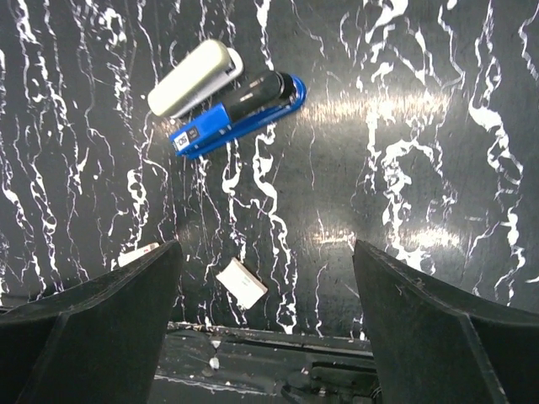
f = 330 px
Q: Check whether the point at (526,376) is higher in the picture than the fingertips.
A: No
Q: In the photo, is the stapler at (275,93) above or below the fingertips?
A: Above
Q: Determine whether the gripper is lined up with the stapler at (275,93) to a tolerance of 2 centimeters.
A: No
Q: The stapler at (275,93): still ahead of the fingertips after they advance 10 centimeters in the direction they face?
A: Yes
